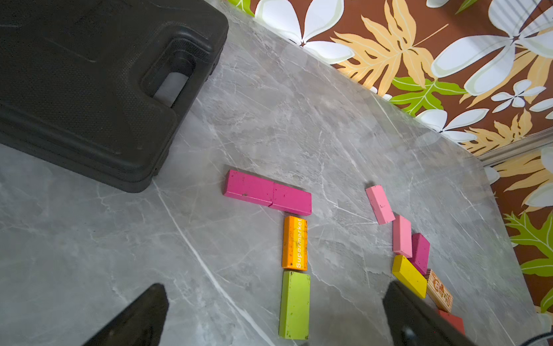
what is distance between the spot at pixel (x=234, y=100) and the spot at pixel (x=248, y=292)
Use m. 0.237 m
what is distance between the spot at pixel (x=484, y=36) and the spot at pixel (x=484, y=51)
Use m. 0.036 m
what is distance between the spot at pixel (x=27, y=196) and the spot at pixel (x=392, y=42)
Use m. 0.604 m
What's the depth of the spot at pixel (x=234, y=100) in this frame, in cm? About 32.6 cm.
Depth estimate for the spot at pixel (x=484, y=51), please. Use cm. Around 46.8 cm.
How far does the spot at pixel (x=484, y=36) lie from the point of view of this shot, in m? About 0.444 m from the camera.
